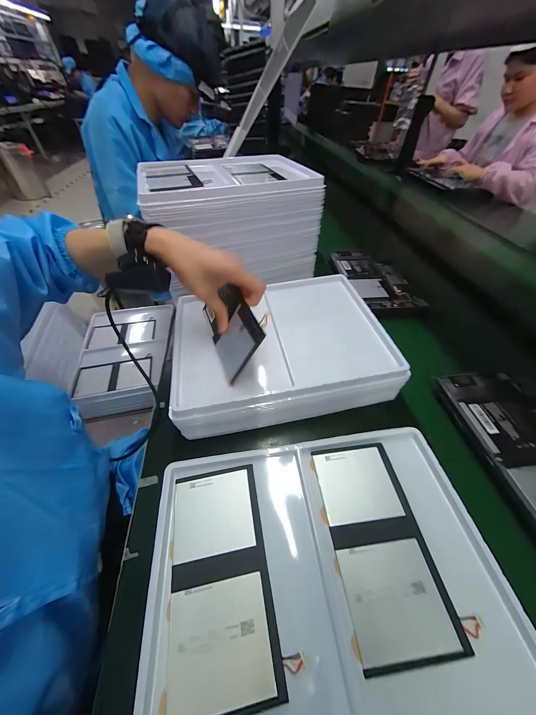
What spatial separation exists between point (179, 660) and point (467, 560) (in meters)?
0.273

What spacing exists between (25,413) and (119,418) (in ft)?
1.530

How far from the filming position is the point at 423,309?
507 mm

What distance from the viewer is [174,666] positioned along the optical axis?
0.192 metres

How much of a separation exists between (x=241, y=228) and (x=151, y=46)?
61.3 cm

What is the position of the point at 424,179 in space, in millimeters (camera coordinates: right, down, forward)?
(804, -913, 1223)

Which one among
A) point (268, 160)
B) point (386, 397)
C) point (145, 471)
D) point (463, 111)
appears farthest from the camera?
point (463, 111)

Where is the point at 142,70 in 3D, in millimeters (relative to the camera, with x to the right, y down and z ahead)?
(-350, -796, 662)

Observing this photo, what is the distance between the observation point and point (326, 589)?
22.2 centimetres

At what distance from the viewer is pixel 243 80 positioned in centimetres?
96.8

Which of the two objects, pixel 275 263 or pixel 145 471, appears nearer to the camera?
pixel 145 471

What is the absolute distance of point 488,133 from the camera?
1232 millimetres

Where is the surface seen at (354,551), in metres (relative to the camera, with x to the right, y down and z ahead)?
(0.086, 0.193, 0.237)

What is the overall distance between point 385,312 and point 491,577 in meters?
0.420

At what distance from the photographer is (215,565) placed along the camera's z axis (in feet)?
0.763

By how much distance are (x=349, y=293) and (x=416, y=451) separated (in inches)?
10.77

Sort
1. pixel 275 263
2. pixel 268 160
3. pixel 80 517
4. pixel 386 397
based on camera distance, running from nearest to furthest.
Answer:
pixel 80 517, pixel 386 397, pixel 275 263, pixel 268 160

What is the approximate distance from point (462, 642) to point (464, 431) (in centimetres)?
22.1

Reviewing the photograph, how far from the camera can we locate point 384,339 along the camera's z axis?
367 mm

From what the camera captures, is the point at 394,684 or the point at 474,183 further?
the point at 474,183

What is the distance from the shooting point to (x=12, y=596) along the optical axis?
0.170m

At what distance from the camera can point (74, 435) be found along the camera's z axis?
25.4 centimetres
